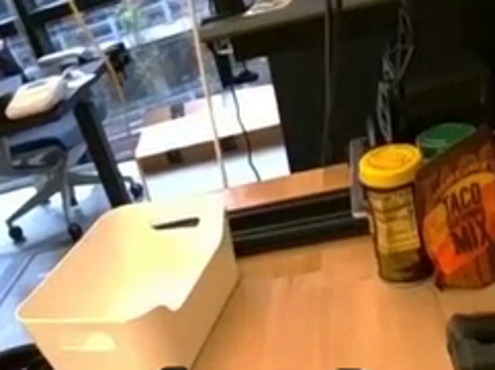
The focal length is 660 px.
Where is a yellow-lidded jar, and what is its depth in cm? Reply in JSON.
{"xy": [387, 166], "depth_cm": 51.0}
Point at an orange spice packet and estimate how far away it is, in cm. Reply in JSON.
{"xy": [459, 189], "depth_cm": 49.2}
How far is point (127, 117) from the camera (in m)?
3.506
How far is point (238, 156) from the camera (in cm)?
309.6
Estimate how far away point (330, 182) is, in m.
0.733
